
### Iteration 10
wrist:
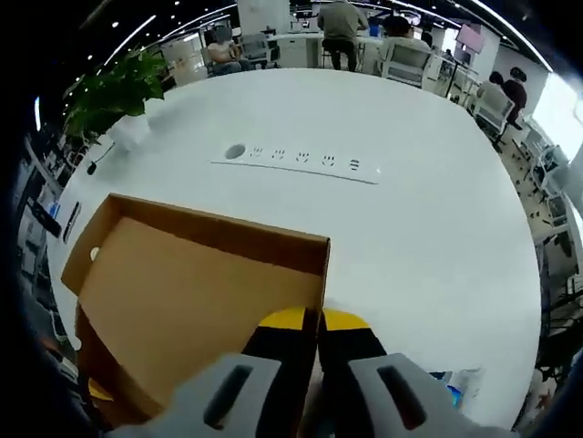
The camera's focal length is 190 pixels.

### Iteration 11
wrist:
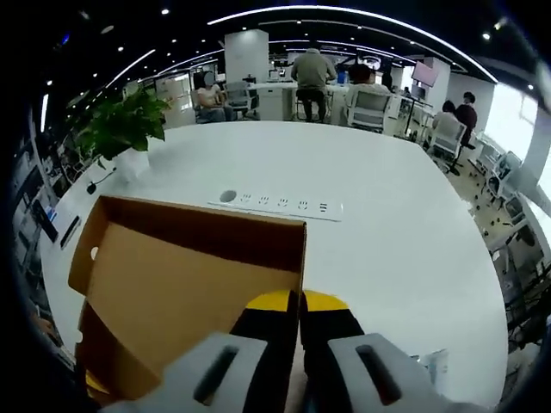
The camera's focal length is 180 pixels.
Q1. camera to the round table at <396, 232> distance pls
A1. 31.1 cm.

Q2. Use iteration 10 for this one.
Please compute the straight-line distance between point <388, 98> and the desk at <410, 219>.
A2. 42.6 cm.

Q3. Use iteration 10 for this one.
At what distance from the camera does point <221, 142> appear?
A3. 34.0 cm.

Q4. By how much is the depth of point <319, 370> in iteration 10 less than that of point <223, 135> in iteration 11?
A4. 53.8 cm.

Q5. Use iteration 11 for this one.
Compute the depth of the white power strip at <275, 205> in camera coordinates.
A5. 37.0 cm.

